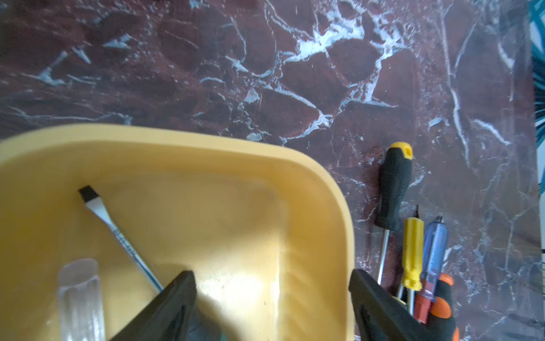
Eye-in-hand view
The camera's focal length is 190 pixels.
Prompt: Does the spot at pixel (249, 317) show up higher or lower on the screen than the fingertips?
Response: lower

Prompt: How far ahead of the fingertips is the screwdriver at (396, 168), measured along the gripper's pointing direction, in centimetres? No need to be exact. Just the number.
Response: 11

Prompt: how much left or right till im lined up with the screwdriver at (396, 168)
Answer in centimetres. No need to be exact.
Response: right by 13

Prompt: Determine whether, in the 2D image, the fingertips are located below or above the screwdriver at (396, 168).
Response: below

